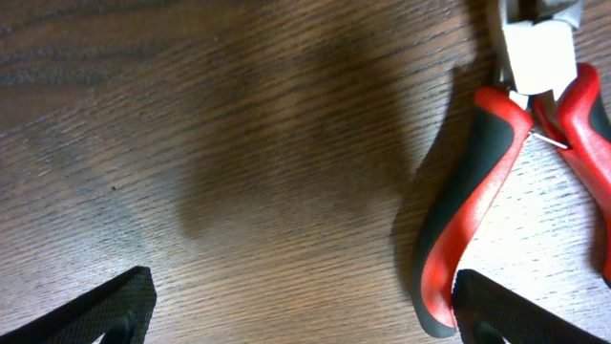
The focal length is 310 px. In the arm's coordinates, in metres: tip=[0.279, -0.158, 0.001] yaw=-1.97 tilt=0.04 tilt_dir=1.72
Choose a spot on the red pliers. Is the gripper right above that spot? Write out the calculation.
Red pliers: at (541, 75)
Going straight down, the gripper lands at: (303, 257)
Error right in the image ≈ 0.052 m
Error up in the image ≈ 0.062 m
Image right, in the arm's axes = (cos(yaw), sin(yaw)) = (cos(-1.97), sin(-1.97)) = (-0.389, -0.921)
Image up, in the arm's axes = (-sin(yaw), cos(yaw)) = (0.921, -0.389)
Move = error right · image right + error up · image up = 0.052 · (-0.389, -0.921) + 0.062 · (0.921, -0.389) = (0.037, -0.072) m
Goal = tip + move = (0.279, -0.158) + (0.037, -0.072) = (0.316, -0.230) m
Length of the move = √(0.037² + (-0.072)²) = 0.081 m
Lined up (within 0.02 m)? 0.081 ≥ 0.02, so no
